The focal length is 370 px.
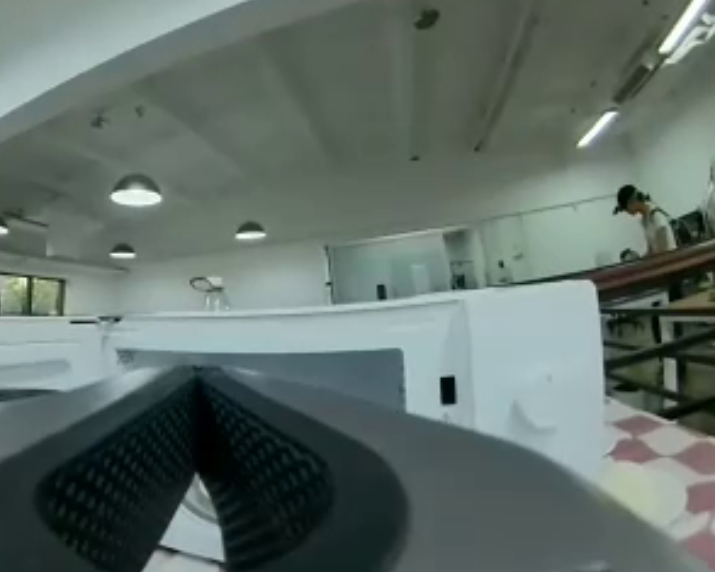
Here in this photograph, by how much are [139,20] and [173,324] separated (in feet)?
5.407

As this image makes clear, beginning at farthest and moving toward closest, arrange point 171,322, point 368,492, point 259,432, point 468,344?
point 171,322 → point 468,344 → point 259,432 → point 368,492

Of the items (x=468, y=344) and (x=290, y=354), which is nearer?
(x=468, y=344)

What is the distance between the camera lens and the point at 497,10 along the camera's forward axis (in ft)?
10.111

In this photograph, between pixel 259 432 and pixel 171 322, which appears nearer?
pixel 259 432

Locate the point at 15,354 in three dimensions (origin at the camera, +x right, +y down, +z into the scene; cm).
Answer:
(-26.4, 7.5, 21.8)

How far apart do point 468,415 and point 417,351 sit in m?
0.060

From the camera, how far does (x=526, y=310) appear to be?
27.4cm

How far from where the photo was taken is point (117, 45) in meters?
1.154

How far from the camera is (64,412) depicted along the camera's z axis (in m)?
0.065

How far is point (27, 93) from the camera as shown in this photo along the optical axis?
3.945 ft

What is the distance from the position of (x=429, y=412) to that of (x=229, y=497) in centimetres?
23.0

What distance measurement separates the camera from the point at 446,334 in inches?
12.20

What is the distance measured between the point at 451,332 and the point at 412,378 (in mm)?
46

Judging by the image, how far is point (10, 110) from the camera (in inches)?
47.82

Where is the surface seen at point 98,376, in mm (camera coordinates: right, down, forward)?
(-243, 104, 308)

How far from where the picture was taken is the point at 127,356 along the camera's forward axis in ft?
1.142

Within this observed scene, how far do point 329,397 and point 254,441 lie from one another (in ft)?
0.073

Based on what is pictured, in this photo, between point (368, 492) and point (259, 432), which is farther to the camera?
point (259, 432)

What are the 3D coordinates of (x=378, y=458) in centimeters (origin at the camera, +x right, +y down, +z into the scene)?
(0.5, 3.4, 7.5)

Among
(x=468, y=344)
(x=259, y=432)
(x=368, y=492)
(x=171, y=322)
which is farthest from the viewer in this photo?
(x=171, y=322)

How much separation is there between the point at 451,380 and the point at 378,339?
65mm

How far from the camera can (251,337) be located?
318 mm
